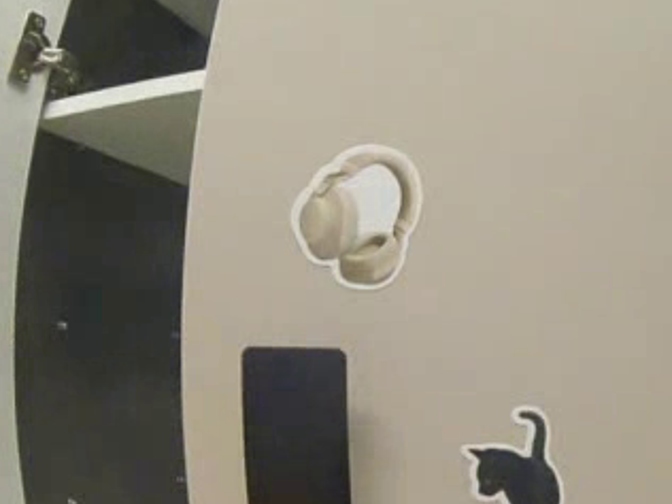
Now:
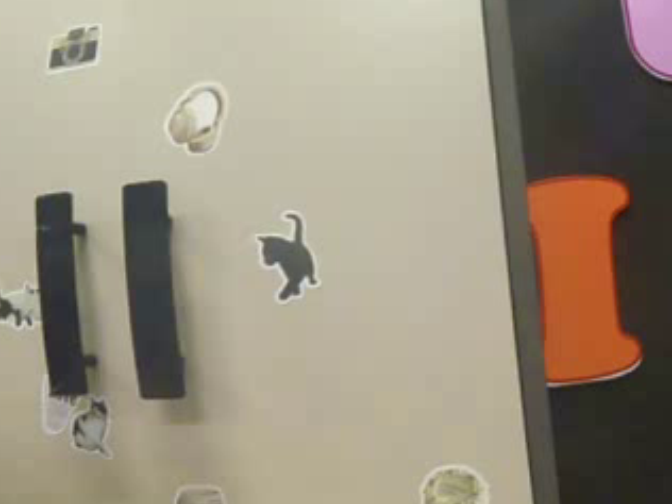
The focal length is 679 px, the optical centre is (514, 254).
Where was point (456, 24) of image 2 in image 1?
out of view
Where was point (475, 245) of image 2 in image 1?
out of view
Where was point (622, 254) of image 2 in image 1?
out of view
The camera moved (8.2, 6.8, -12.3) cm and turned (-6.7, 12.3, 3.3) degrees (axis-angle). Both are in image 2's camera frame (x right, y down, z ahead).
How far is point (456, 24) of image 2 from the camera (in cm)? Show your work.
Match in image 1: out of view, so can't triangulate
Estimated depth: about 47.1 cm
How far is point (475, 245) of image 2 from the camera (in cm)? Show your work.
Match in image 1: out of view, so can't triangulate
Estimated depth: about 46.1 cm
